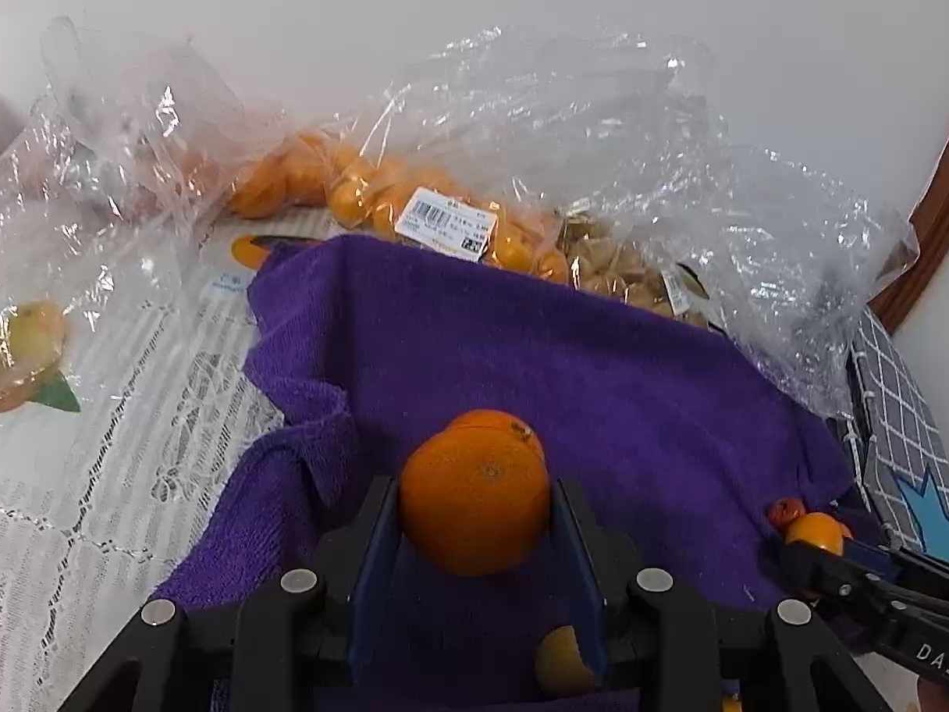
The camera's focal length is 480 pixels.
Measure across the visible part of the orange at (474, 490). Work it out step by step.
Actual size ≈ 3.9 cm
Edges: (474, 426), (474, 575)
Size in the image = 575 - 426 = 149 px
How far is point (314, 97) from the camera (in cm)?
32.3
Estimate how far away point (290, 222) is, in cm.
28.6
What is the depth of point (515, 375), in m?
0.243
